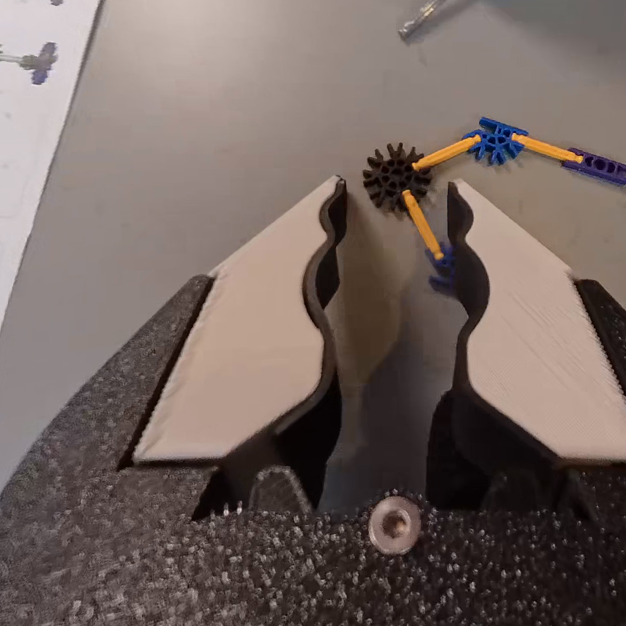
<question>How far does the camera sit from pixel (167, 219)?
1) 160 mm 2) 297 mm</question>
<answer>1</answer>
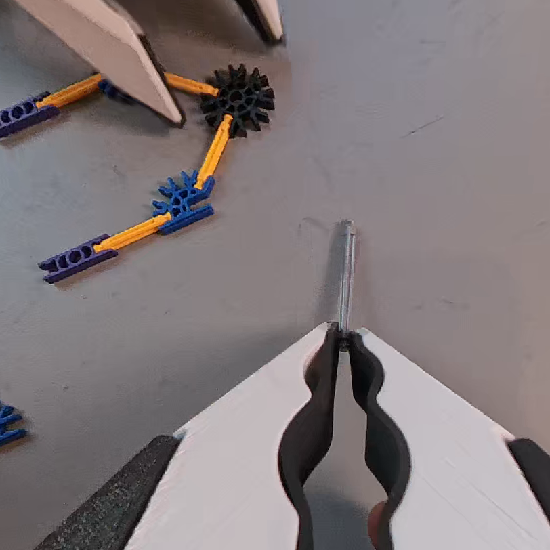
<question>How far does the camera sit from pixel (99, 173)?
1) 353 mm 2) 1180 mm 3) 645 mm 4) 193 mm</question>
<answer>4</answer>
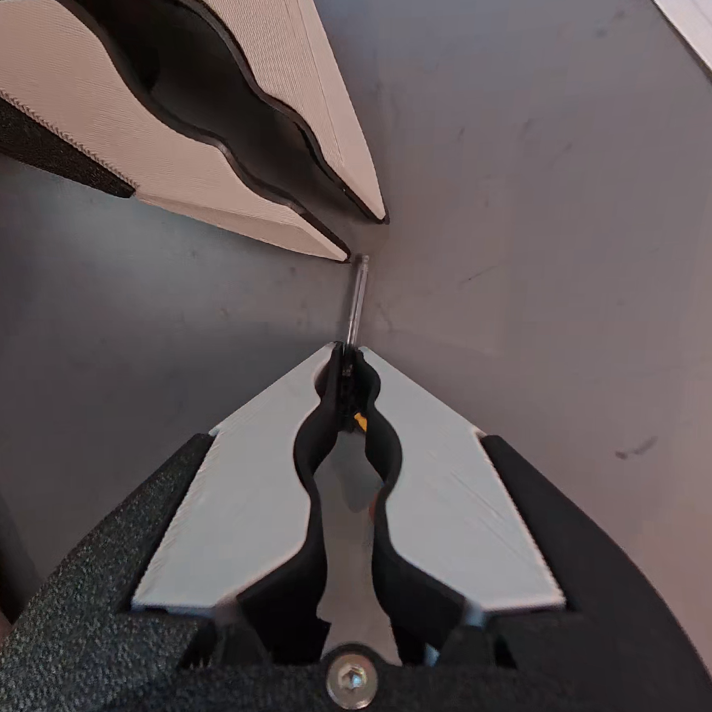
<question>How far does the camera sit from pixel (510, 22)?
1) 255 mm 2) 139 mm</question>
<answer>2</answer>
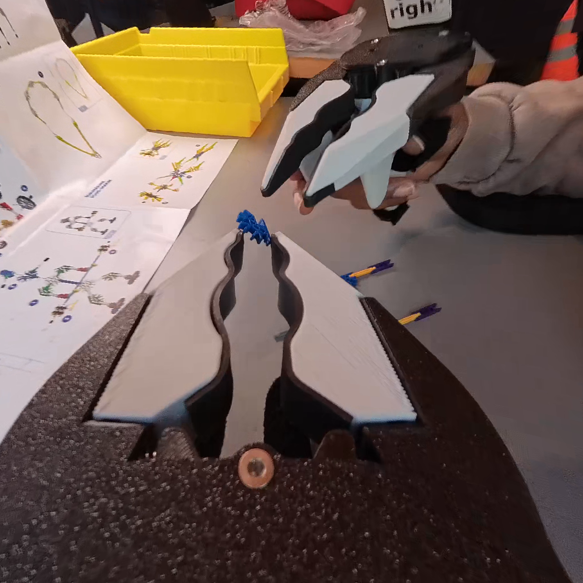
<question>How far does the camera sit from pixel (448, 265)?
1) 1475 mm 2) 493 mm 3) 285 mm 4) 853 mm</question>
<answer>3</answer>
